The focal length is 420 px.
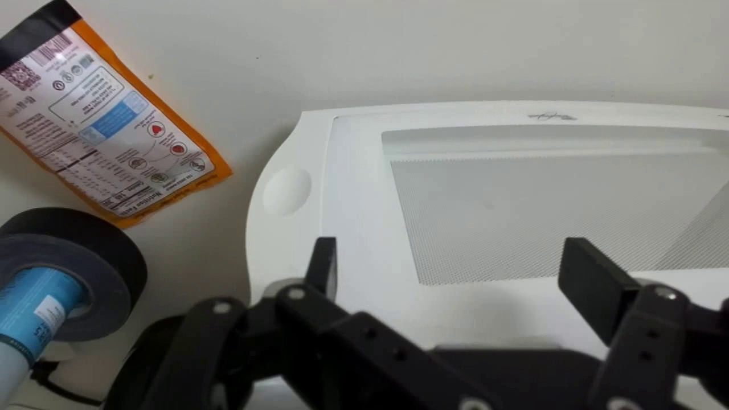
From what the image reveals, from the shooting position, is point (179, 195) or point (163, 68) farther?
point (179, 195)

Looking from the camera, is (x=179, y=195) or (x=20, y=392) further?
(x=20, y=392)

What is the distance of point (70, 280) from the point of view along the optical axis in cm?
42.8

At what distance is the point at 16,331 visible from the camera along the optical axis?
1.194 feet

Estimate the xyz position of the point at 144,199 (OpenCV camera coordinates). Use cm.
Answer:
(-22.9, -0.7, 42.8)

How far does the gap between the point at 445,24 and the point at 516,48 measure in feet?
0.236

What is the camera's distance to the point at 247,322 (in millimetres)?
111

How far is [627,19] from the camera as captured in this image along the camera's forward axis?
375mm

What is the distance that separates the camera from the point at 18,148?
39.6cm

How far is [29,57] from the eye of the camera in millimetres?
313

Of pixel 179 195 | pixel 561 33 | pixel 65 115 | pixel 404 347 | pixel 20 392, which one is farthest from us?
pixel 20 392

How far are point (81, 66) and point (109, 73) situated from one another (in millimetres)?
20

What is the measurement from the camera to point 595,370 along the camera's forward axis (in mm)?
87

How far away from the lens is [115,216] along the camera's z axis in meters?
0.439

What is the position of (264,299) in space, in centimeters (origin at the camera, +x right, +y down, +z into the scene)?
(-3.0, 2.7, 12.1)

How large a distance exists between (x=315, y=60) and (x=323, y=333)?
323mm

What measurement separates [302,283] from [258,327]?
1.7 cm
